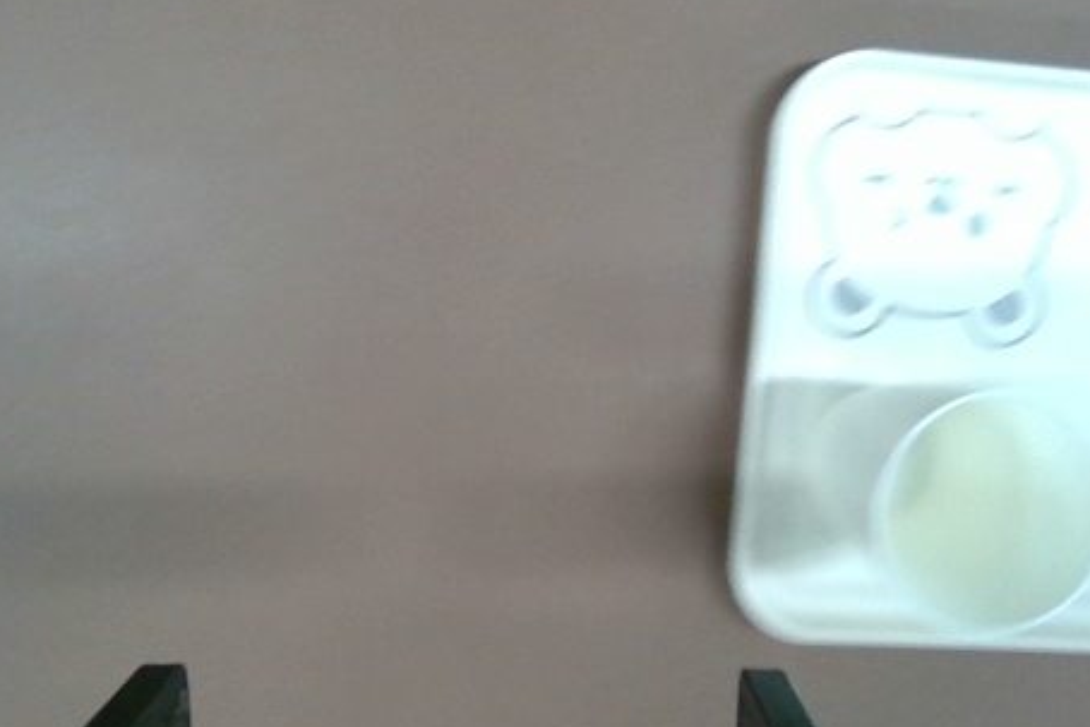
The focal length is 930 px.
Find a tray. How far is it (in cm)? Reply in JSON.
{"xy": [980, 224], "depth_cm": 35.0}
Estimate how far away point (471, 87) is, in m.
0.334
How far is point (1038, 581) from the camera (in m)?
0.337
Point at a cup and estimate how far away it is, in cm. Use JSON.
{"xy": [980, 490], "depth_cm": 35.6}
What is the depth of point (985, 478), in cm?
35.7
